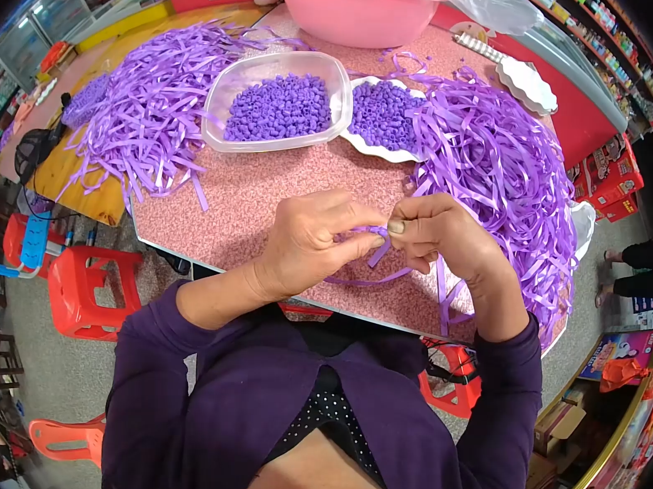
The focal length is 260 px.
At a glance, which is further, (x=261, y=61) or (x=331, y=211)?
(x=261, y=61)

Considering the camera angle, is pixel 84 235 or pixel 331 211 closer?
pixel 331 211

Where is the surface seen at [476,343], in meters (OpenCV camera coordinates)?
(0.202, 0.130, 0.281)

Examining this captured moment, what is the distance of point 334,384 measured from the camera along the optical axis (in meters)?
0.232

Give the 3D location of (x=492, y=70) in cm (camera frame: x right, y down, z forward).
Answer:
(44.6, -46.9, 45.0)

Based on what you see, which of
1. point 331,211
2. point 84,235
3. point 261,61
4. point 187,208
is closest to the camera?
point 331,211

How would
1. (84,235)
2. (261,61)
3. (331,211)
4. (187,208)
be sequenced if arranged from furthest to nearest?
(84,235)
(261,61)
(187,208)
(331,211)

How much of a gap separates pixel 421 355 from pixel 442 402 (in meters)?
0.399

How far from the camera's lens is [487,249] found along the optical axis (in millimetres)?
207

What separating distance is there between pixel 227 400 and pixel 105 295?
3.997 feet

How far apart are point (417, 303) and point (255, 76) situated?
0.481 meters

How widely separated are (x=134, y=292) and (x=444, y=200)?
1122 millimetres

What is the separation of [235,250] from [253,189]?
0.090m

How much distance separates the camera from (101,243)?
93.8 cm

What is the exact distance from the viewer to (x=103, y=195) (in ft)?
1.090

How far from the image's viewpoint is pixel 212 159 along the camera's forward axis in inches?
14.10

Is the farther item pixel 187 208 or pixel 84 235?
pixel 84 235

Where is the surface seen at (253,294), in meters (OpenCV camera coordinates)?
(-0.070, 0.048, 0.236)

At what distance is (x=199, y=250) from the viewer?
0.324 m

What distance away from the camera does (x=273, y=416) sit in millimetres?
187

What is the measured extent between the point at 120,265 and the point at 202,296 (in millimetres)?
882

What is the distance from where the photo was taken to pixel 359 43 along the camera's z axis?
43.8 cm

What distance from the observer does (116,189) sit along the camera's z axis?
33.7 centimetres
